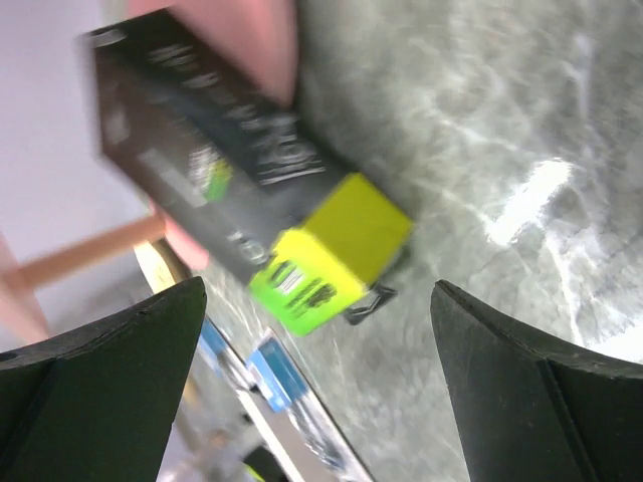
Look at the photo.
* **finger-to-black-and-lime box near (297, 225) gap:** 0.041 m
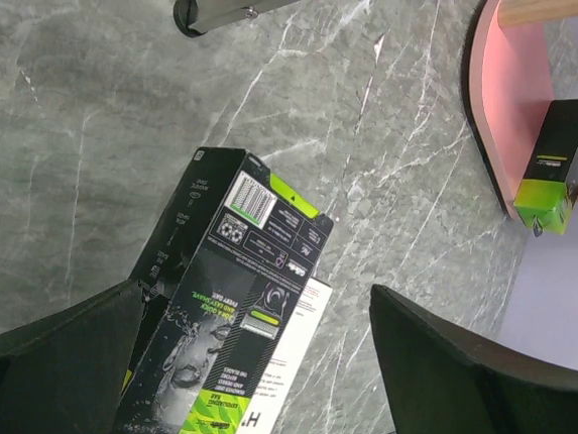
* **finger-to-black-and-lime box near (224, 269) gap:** 0.085 m
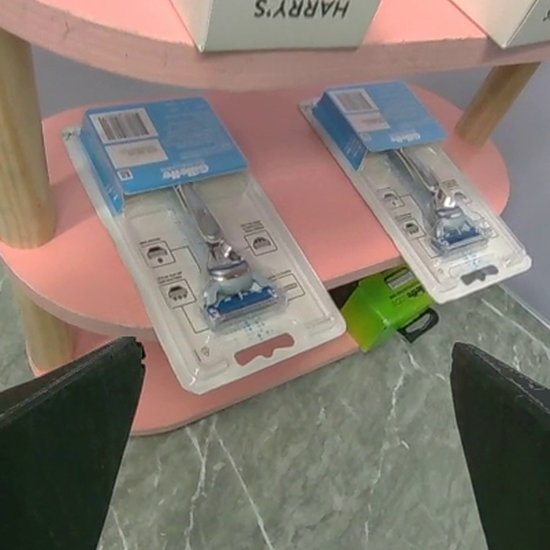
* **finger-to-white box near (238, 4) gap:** 0.095 m
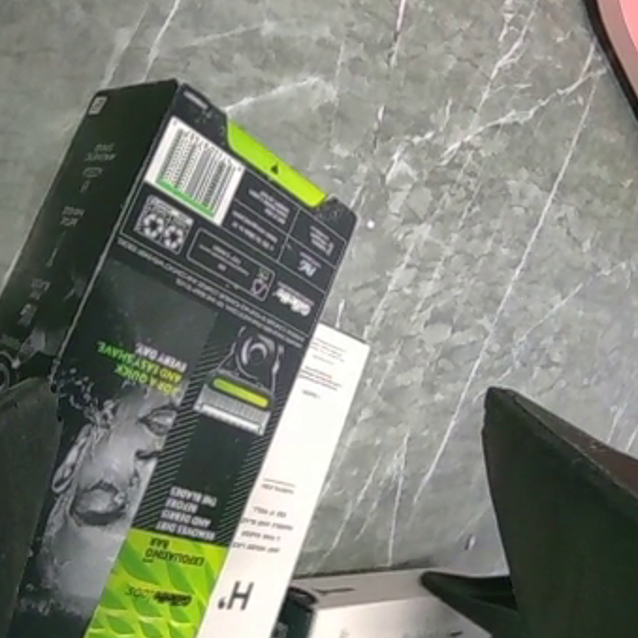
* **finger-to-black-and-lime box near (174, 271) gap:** 0.100 m
